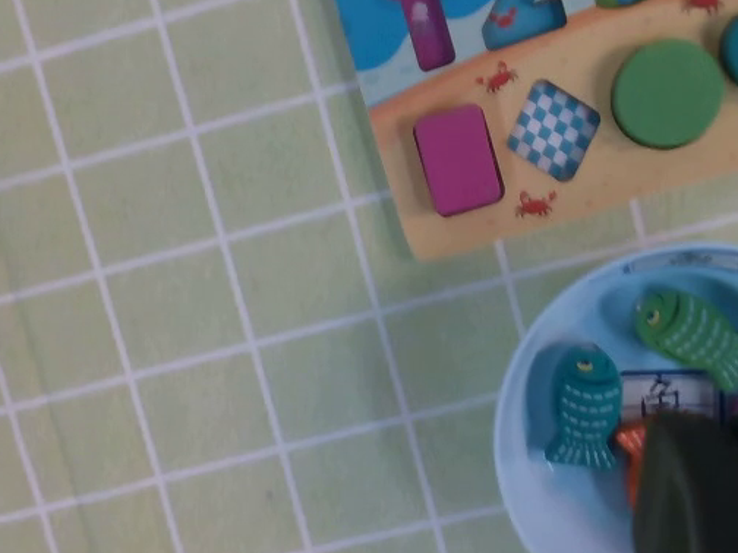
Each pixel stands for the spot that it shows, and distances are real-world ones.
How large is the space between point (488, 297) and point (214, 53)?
12.9 centimetres

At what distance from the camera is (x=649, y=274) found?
290 millimetres

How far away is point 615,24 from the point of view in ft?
0.966

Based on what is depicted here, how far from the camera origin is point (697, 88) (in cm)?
28.7

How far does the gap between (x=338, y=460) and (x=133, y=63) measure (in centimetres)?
16.0

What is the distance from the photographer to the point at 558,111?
0.978 feet

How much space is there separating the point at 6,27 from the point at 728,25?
0.813 feet

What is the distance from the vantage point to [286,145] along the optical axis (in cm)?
31.5

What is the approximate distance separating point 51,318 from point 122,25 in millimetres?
109

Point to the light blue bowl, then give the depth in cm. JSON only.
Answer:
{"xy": [538, 492], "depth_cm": 29.1}

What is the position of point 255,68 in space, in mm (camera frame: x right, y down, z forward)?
(-40, -74, 314)

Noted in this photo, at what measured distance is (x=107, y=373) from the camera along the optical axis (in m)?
0.326

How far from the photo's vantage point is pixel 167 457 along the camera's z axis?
0.326 metres

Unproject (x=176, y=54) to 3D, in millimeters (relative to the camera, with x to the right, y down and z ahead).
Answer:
(-68, -79, 317)

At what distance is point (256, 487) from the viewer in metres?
0.323
